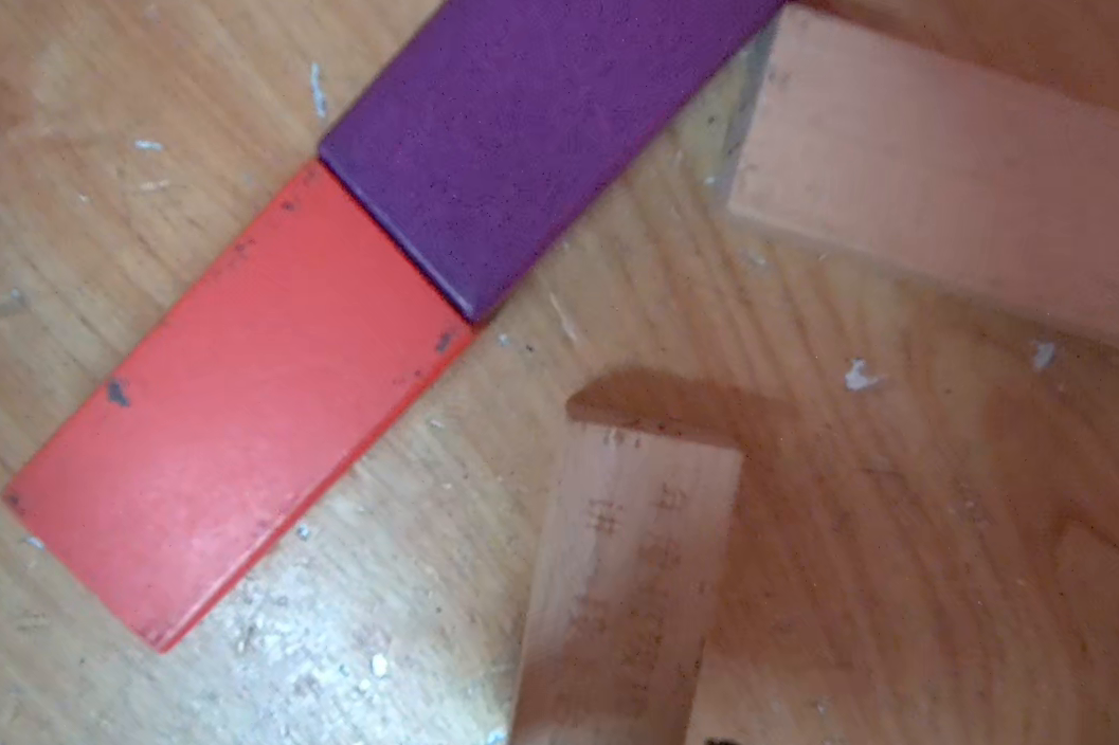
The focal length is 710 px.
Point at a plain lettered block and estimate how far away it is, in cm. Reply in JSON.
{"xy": [1059, 210], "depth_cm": 9.2}
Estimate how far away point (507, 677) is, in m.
0.113
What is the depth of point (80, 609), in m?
0.112
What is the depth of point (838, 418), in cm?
10.7
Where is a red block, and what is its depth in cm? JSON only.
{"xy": [311, 333], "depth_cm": 9.1}
